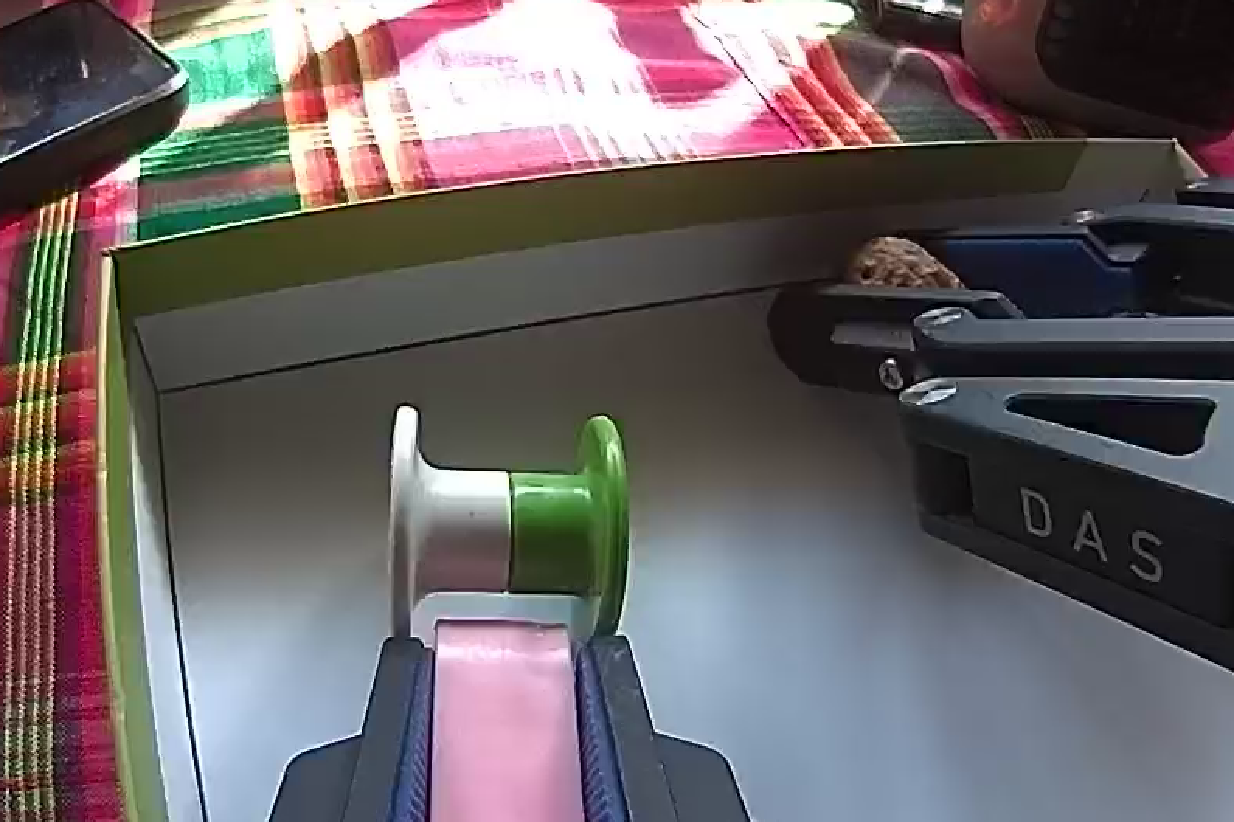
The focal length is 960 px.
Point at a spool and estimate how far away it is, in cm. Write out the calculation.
Position in the image: (461, 529)
Endpoints: (390, 521), (627, 521)
Apparent size = 627 − 390 = 237 px
Real size ≈ 3.0 cm
Distance = focal length × real size ÷ apparent size = 960 × 3.0 ÷ 237 = 12.2 cm
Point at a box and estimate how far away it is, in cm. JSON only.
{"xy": [978, 739], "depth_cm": 13.3}
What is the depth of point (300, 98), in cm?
22.4
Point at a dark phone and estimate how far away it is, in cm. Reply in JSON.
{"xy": [47, 101], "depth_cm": 20.5}
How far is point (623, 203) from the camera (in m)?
0.161
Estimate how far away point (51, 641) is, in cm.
13.6
